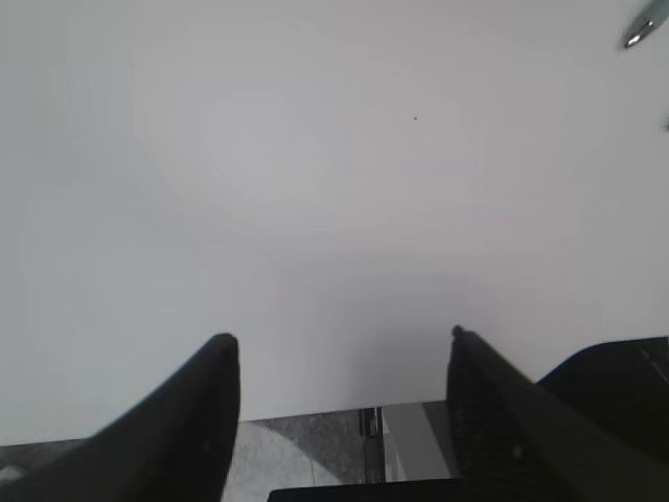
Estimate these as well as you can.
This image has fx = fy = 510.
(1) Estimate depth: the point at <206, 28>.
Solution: 30 cm
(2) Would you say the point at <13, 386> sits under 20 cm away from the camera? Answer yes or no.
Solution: no
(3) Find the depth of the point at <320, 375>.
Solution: 31 cm
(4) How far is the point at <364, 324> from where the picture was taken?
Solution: 31 cm
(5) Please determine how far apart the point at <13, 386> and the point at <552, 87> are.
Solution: 36 cm
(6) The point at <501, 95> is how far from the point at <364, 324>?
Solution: 16 cm
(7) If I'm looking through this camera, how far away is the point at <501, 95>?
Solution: 30 cm
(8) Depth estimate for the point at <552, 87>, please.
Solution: 30 cm
